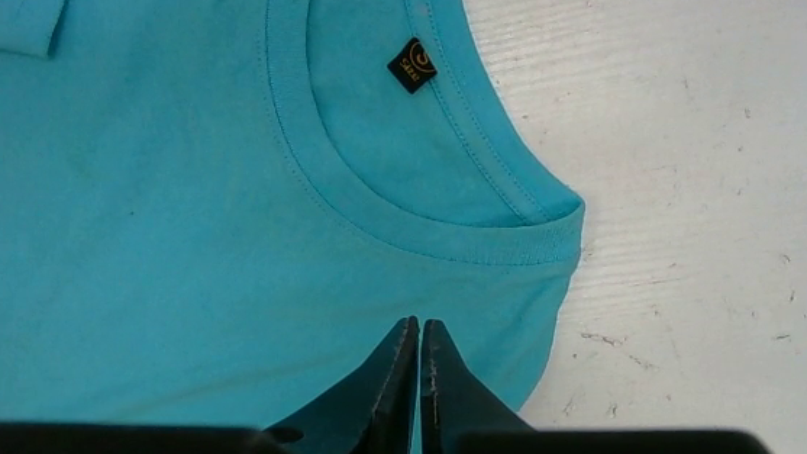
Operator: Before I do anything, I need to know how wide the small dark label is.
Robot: Around 0.6 in
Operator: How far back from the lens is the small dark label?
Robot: Around 8.9 in
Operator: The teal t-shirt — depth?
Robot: Around 9.6 in
